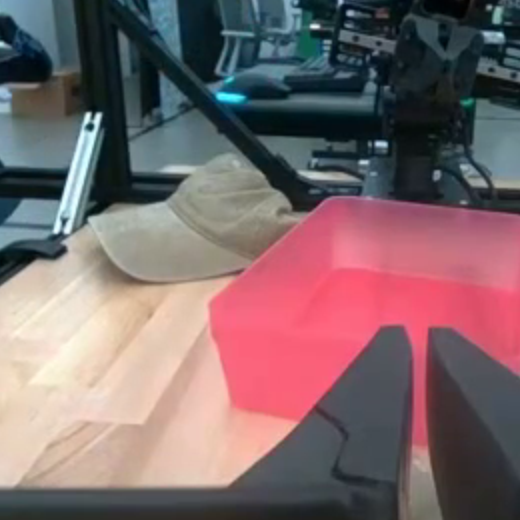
Length of the tan hat seen at (197, 237) (cm)? Number only.
16.2
How much distance separates the camera from the tan hat seen at (197, 237) (cm)? Number only.
59.9
